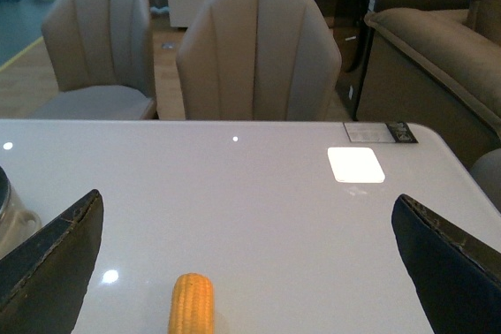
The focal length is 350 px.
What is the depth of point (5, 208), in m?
0.389
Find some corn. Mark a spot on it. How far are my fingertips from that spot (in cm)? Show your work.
Where the fingertips would meet: pixel (246, 205), depth ≈ 10.0 cm
Corn: pixel (193, 302), depth ≈ 36.9 cm
Ahead = object depth − fingertip depth = 36.9 − 10.0 = 26.9 cm
Right of the fingertips ≈ -3.5 cm
Down from the fingertips ≈ 16.4 cm
Distance = √(ahead² + right² + down²) = √(26.9² + (-3.5)² + 16.4²) = 31.7 cm
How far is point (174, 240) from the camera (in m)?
0.522
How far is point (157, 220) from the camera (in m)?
0.557
